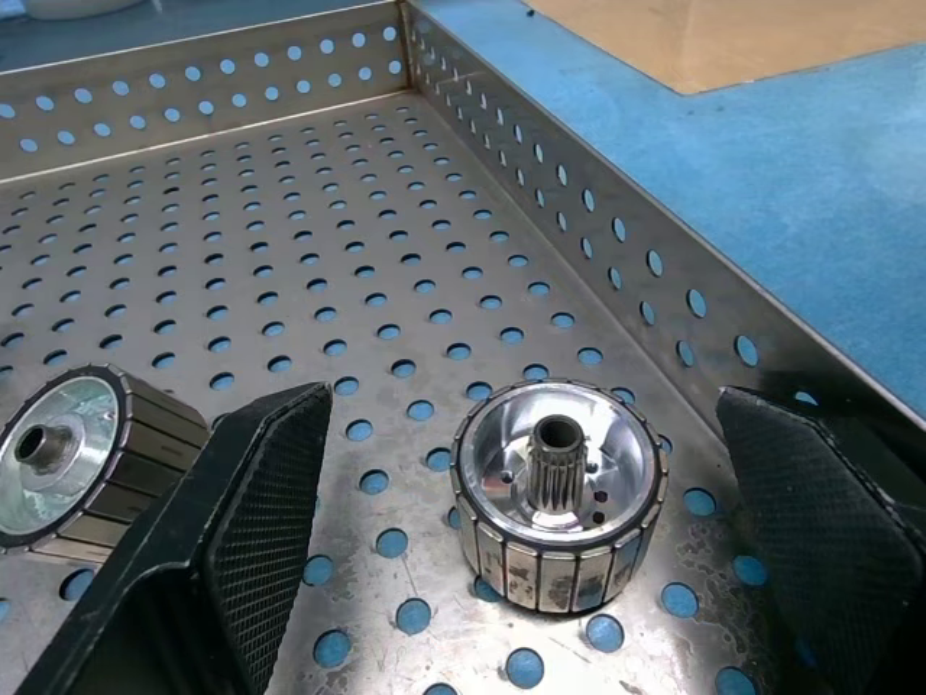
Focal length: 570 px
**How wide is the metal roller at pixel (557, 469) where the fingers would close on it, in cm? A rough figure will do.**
3

